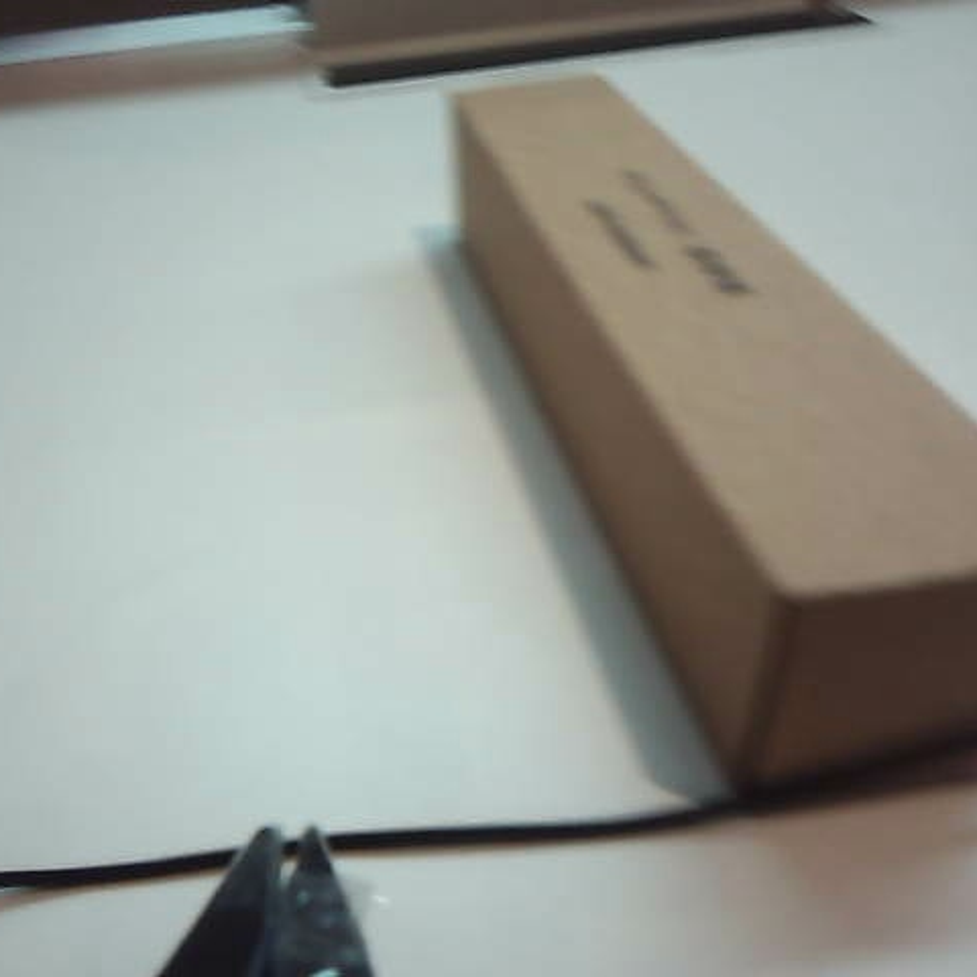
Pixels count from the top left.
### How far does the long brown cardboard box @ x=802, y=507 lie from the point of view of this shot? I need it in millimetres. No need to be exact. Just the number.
189

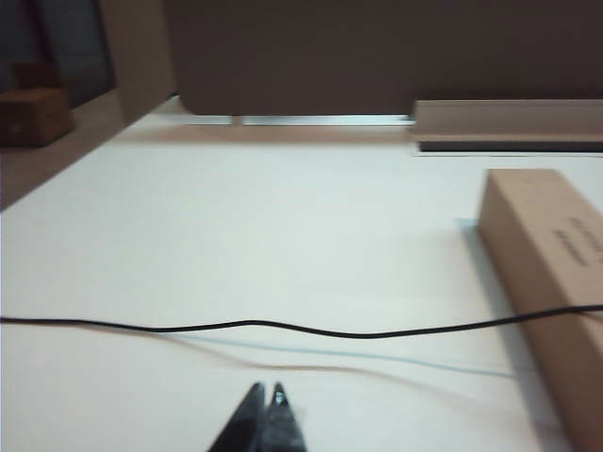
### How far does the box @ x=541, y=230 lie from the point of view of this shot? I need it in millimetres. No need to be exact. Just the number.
319

